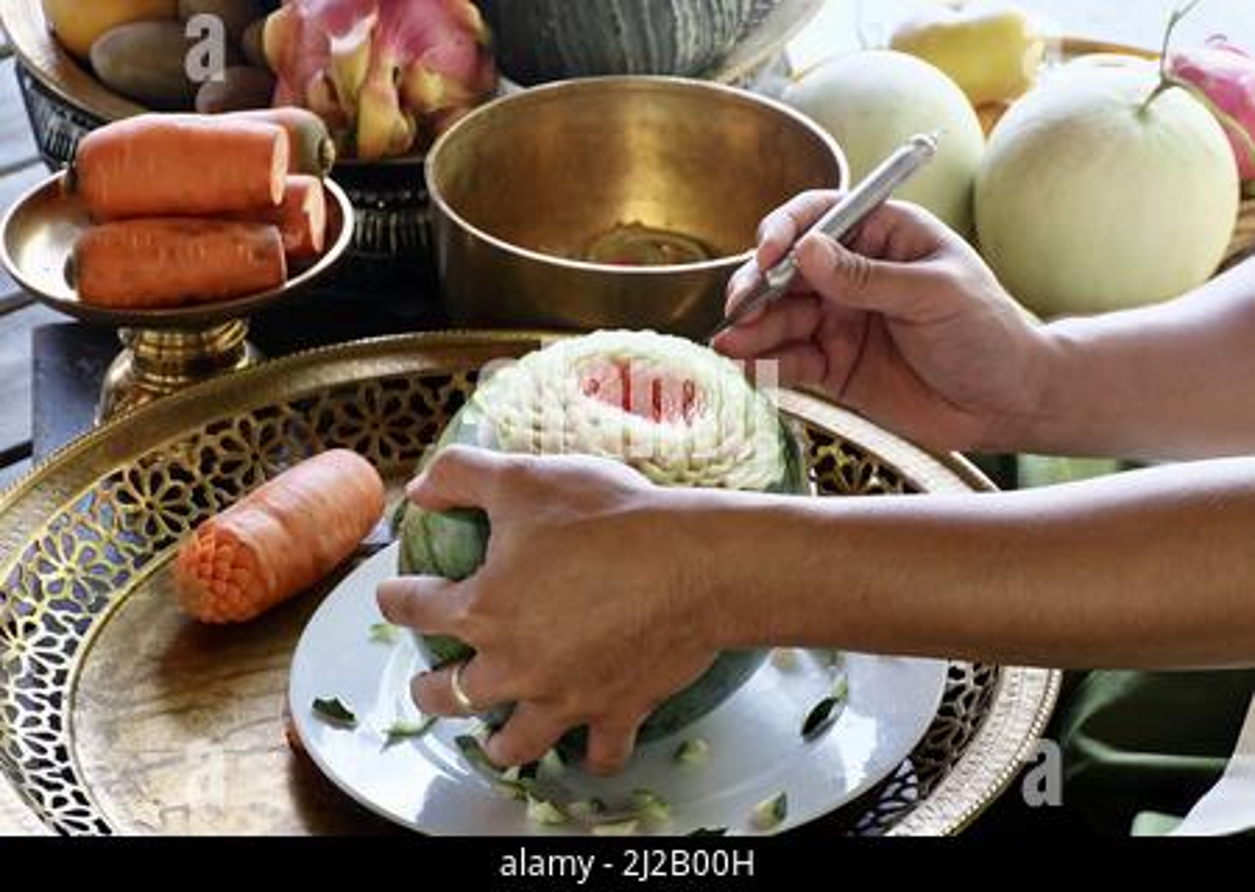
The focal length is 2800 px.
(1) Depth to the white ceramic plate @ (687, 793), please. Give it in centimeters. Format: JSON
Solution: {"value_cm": 117.6}
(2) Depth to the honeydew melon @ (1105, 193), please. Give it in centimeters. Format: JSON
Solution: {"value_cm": 148.1}
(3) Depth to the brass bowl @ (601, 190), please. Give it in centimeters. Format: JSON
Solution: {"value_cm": 153.0}
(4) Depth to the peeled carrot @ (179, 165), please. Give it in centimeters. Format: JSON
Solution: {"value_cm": 137.5}
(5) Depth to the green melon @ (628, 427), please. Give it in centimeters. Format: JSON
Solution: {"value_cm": 118.6}
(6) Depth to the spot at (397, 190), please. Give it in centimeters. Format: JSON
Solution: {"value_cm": 149.3}
